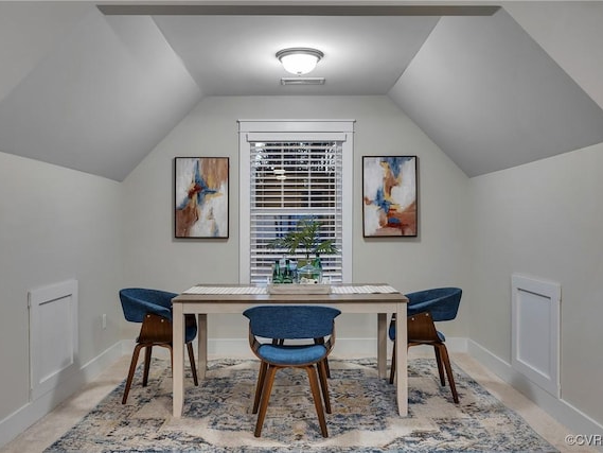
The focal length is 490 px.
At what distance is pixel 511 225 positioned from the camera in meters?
3.79

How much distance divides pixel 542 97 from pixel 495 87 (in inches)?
15.0

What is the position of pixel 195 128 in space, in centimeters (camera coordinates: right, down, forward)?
(-103, -95, 471)

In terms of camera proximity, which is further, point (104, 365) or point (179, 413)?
point (104, 365)

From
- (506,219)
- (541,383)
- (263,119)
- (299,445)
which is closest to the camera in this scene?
(299,445)

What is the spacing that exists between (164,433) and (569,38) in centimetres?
314

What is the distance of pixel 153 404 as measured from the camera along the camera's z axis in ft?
11.1

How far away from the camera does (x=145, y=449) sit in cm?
271

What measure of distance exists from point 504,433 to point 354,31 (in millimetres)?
2663

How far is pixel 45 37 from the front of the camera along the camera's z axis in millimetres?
2427

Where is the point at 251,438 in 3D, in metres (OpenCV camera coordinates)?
(-0.29, 1.24, 2.85)

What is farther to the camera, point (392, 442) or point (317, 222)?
point (317, 222)

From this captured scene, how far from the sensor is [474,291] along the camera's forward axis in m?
4.64

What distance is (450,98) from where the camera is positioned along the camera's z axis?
12.1 feet

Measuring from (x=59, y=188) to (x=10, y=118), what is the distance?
2.98 ft

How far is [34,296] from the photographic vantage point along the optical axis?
3.02 metres

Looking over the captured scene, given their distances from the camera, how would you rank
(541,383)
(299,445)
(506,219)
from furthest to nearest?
(506,219) → (541,383) → (299,445)

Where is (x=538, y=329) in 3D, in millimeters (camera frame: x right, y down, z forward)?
(1613, 699, 3341)

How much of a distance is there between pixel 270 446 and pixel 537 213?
2310 mm

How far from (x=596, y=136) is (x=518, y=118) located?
59 centimetres

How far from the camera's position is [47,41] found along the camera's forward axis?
95.6 inches

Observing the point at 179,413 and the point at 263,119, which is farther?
the point at 263,119

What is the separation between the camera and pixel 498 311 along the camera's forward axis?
13.3ft
